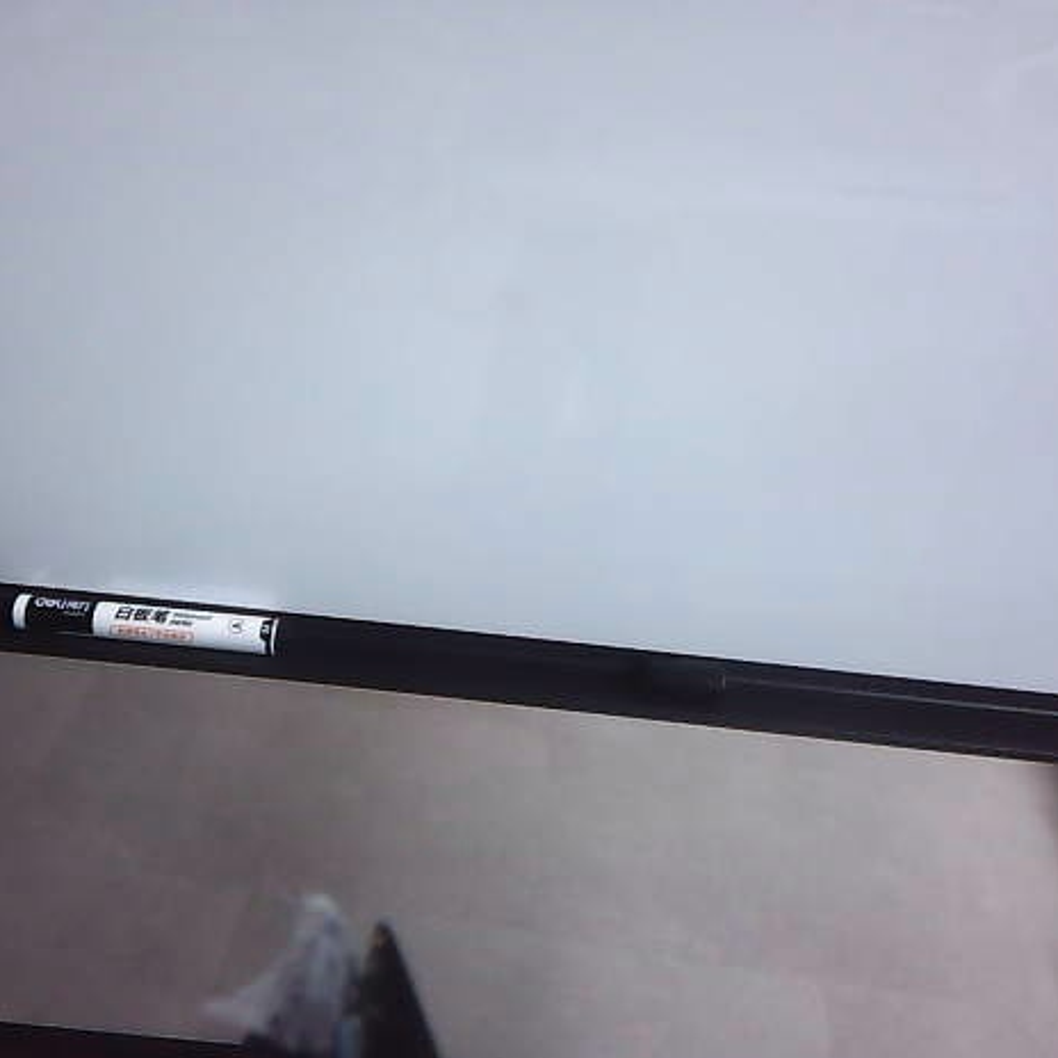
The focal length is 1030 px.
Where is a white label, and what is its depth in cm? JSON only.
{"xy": [201, 628], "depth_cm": 43.4}
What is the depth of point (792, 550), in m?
0.408
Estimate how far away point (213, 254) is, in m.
0.361
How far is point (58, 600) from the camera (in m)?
0.440
